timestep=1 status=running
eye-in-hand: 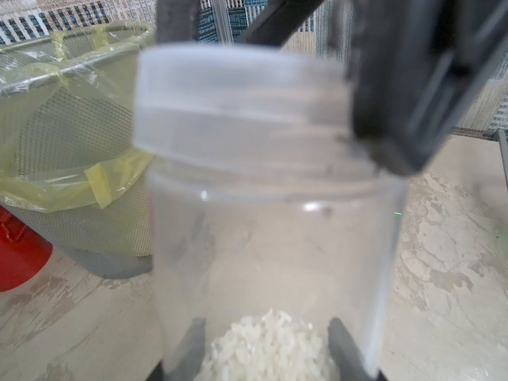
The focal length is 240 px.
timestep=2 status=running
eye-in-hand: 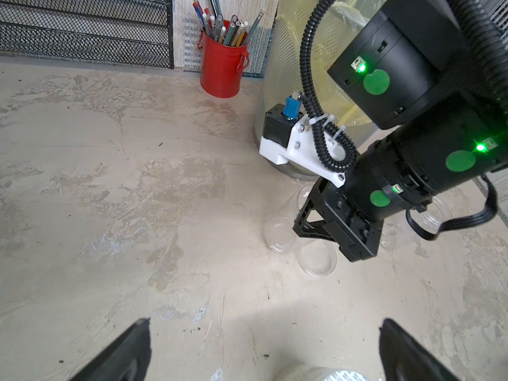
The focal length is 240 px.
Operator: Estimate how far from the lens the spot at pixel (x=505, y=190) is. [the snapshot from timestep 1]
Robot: 37.3 centimetres.
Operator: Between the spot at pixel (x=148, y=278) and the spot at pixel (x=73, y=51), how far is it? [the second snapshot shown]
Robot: 43.3 centimetres.
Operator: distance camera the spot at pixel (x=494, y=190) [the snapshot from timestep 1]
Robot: 37.6 centimetres.
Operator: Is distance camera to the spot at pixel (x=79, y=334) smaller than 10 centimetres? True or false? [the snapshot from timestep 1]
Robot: False.
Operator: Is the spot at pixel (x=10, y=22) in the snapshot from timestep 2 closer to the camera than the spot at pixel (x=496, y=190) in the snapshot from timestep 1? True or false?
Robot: False.
